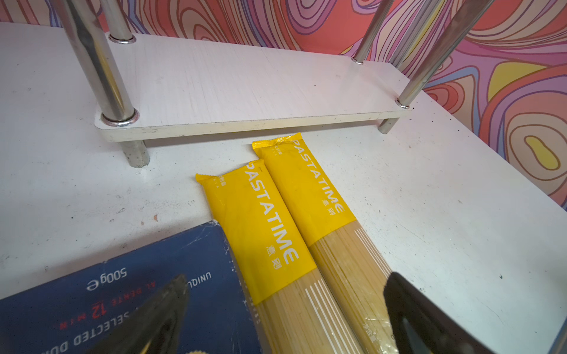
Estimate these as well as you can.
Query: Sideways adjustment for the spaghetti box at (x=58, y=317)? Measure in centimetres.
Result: left by 12 cm
